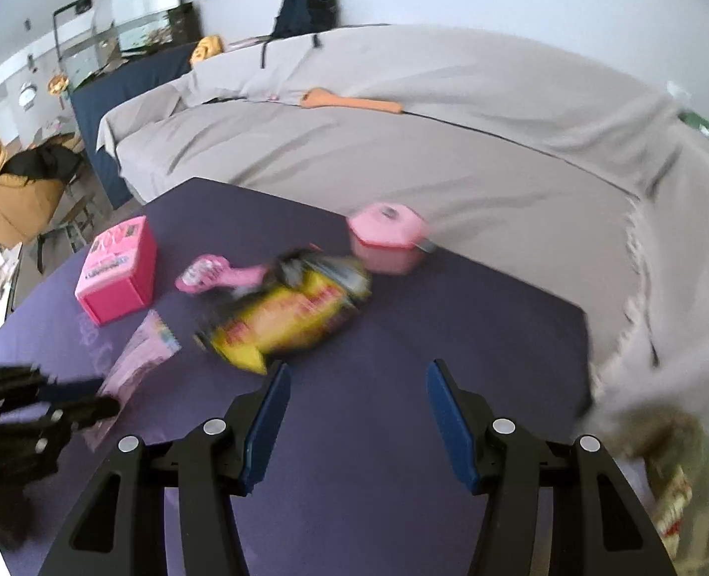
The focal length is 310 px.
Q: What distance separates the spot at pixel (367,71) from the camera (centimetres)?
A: 79.0 centimetres
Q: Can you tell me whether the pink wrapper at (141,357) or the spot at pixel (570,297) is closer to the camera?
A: the pink wrapper at (141,357)
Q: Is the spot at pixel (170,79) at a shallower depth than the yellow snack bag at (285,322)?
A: no
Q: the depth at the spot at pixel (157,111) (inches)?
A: 52.5 inches
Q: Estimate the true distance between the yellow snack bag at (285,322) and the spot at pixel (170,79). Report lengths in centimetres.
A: 220.7 centimetres
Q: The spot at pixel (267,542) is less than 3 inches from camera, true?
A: no
